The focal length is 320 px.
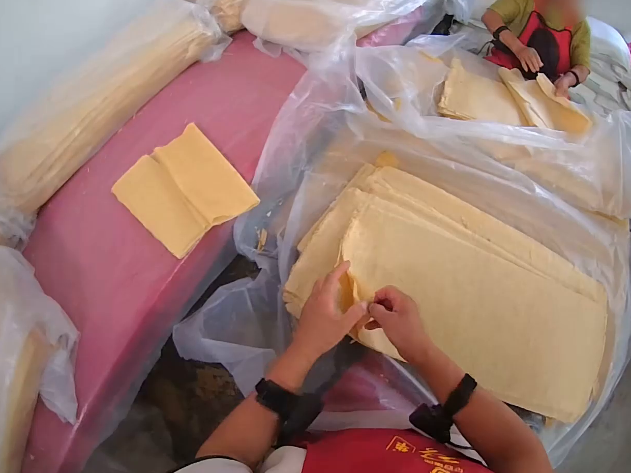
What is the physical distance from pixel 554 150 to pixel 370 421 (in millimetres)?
858

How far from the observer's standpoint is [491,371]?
1.645ft

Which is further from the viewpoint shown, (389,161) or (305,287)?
(389,161)

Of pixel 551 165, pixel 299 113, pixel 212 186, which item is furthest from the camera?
pixel 551 165

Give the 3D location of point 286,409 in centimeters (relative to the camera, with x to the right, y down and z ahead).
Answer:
(-4.2, 24.4, 39.7)

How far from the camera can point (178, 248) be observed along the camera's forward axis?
0.527 metres

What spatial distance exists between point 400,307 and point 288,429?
0.244 metres

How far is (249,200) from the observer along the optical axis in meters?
0.563

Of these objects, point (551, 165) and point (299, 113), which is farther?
point (551, 165)

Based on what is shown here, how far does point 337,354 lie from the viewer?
553mm

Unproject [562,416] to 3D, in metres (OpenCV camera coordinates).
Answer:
(0.528, 0.394, 0.439)

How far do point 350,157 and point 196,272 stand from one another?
0.445 metres

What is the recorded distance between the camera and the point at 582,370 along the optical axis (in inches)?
18.26

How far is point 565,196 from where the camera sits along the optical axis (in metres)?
0.681

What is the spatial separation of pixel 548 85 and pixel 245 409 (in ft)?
4.178

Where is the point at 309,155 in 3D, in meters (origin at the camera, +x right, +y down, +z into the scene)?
(-0.014, -0.184, 0.706)

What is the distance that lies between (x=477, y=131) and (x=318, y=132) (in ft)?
1.288

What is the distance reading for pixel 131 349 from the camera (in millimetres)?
482

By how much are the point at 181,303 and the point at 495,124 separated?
32.95 inches

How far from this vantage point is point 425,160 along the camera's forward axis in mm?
698

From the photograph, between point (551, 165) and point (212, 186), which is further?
point (551, 165)

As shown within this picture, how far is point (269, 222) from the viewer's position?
695 millimetres

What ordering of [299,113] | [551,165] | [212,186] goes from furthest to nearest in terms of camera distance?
[551,165]
[299,113]
[212,186]
